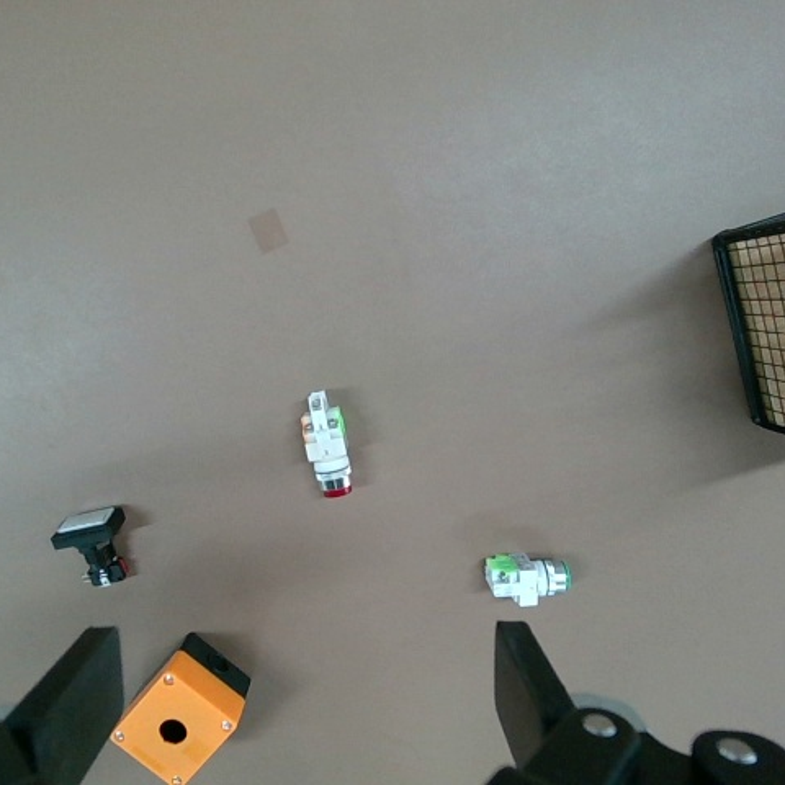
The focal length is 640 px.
If you traced a finger across the picture starting from its left side, would it hit the white-and-green button at pixel (527, 578) after the red button at pixel (327, 445)? Return JSON.
Answer: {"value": "yes"}
Which direction, left or right as seen in the image, should the black button at pixel (94, 543) be nudged to get it farther from the white-and-green button at pixel (527, 578)? Return JSON.
Answer: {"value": "left"}
Assuming grippers parked at each side edge of the image and the closer one picks things up, will the right gripper pick up the orange box at pixel (180, 717)? Return JSON.
Answer: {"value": "no"}
If the black button at pixel (94, 543) rolls and bumps the red button at pixel (327, 445), does the red button at pixel (327, 445) get pushed left or right as the camera sees it? Return JSON.
Answer: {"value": "right"}
If pixel rows were numbered from the bottom of the photo upward, which of the red button at pixel (327, 445) or the white-and-green button at pixel (527, 578) would sit on a lower-numbered row? Return JSON.
Answer: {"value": "the white-and-green button"}
